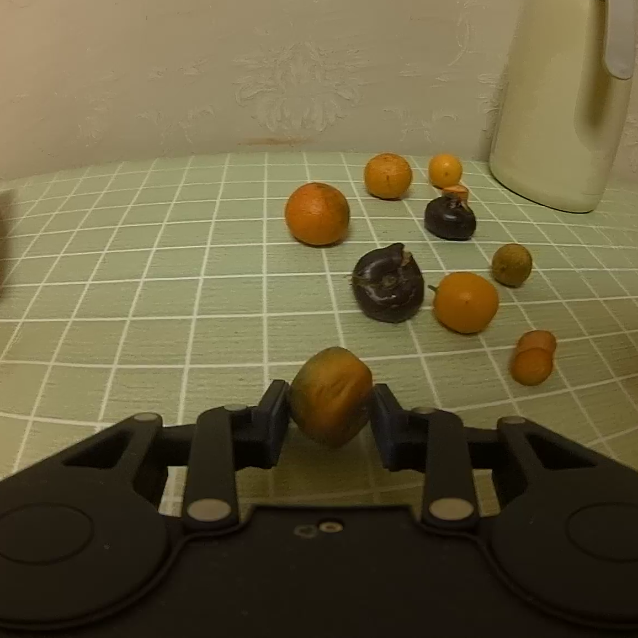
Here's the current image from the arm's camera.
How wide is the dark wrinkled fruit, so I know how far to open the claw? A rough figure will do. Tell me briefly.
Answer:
It's about 0.04 m across.
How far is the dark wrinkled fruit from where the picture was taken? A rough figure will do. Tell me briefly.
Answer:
The dark wrinkled fruit sits about 0.20 m away.
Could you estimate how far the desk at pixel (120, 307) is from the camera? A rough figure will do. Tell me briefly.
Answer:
The depth is 0.21 m.
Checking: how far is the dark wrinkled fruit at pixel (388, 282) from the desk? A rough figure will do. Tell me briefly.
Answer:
Best guess: 0.15 m.
